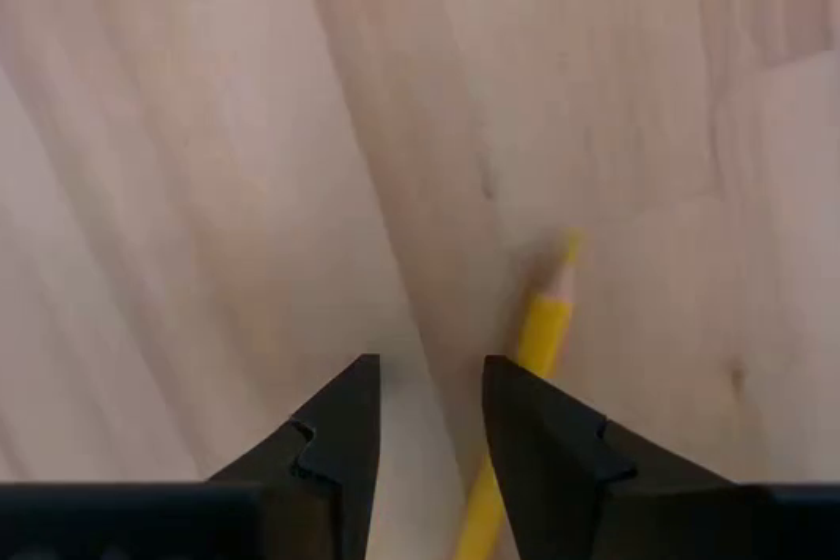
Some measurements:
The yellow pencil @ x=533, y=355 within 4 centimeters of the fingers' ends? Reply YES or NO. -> YES
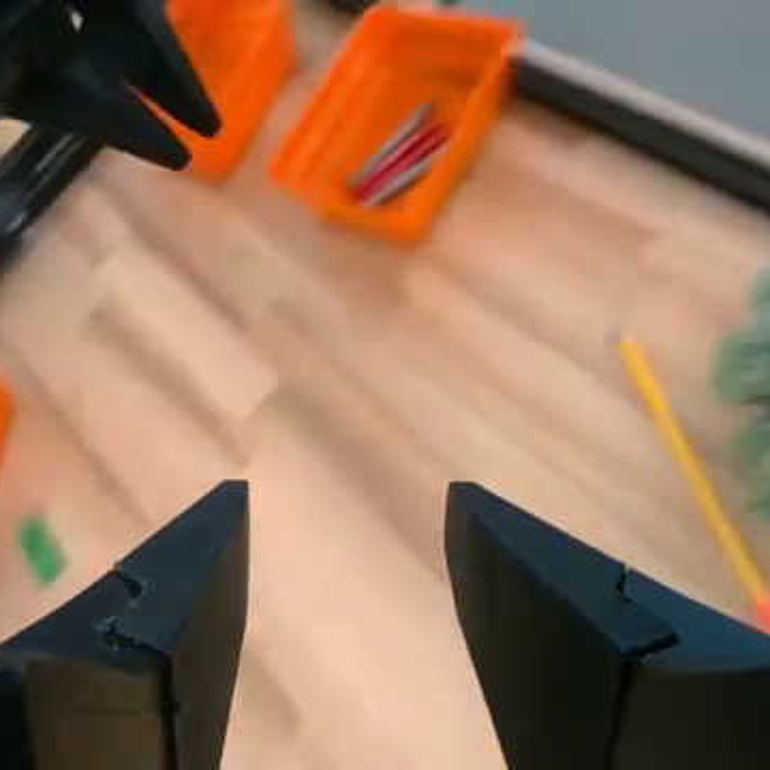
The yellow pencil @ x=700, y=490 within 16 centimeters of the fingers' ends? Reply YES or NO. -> NO
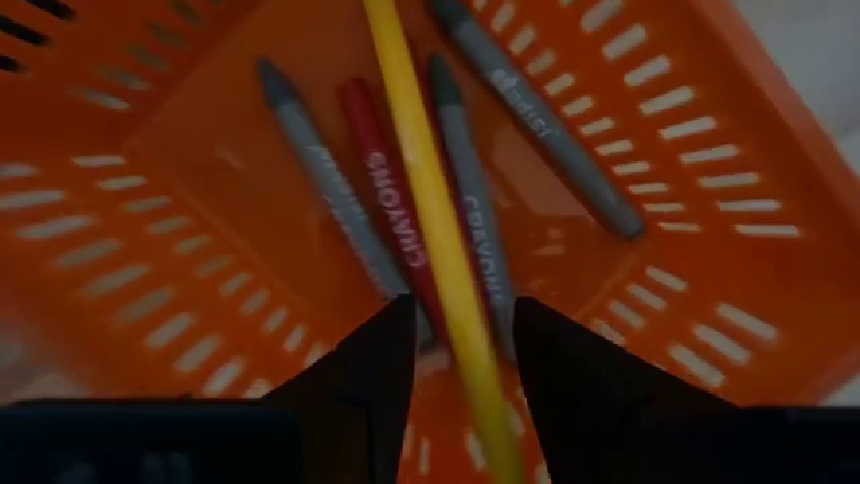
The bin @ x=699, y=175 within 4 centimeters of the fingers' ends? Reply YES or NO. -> NO
